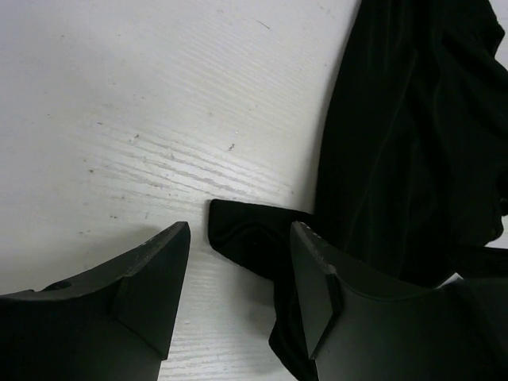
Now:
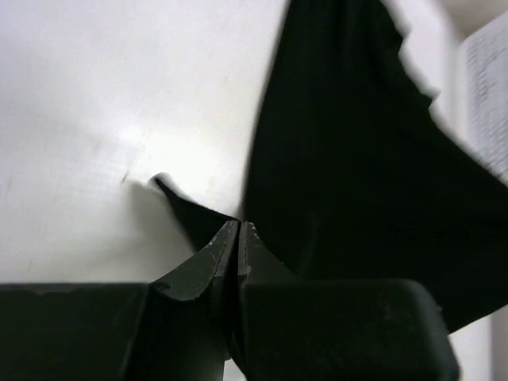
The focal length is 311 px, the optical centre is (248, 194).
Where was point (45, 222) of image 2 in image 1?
[160, 178]
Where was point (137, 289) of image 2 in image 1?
on the gripper
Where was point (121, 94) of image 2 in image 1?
[234, 65]
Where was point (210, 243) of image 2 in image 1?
on the gripper
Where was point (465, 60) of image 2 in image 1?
out of view
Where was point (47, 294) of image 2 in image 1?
on the gripper
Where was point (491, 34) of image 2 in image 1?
out of view
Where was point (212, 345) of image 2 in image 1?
on the gripper
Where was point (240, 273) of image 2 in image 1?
on the gripper
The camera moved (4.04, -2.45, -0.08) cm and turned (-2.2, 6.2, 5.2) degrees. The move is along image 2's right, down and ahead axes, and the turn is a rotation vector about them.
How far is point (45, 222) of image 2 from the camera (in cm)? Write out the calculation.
In image 1: (160, 178)
Lens distortion: small
Corrected for the turn = (160, 178) rotated by (2.2, -6.2, -5.2) degrees = (120, 175)
Parallax in x = 120 - 45 = 75 px
Pixels from centre = 120 - 248 = -128 px
Depth = (focal length × move right - pixels from centre × move ahead) / parallax = (311 × 4.04 - (-128) × (-0.08)) / 75 = (1256.44 - 10.24) / 75 = 1246.2 / 75 = 16.6 cm
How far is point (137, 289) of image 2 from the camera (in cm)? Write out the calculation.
In image 1: it moves with the camera, so can't triangulate
Depth by eye ≈ 3.3 cm
